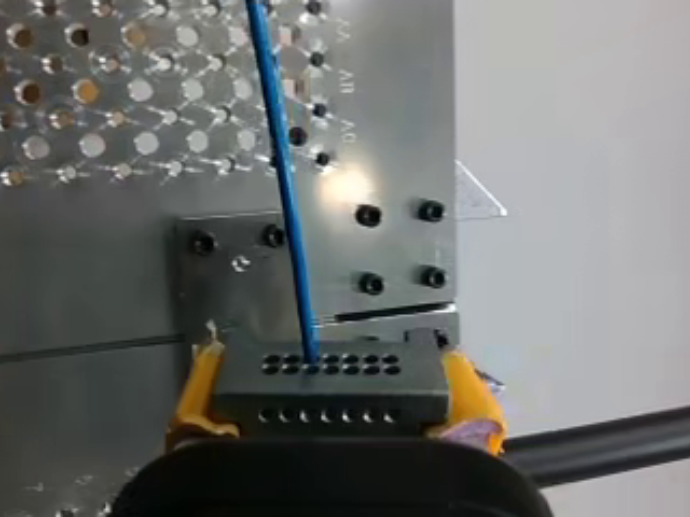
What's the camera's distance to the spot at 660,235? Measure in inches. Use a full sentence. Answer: The estimated depth of the spot at 660,235 from the camera is 14.5 inches.
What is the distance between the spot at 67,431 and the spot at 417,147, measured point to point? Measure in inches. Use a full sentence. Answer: The 3D distance between the spot at 67,431 and the spot at 417,147 comes to 7.4 inches.
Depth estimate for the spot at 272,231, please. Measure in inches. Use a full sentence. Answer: In camera coordinates, the spot at 272,231 has a depth of 10.4 inches.
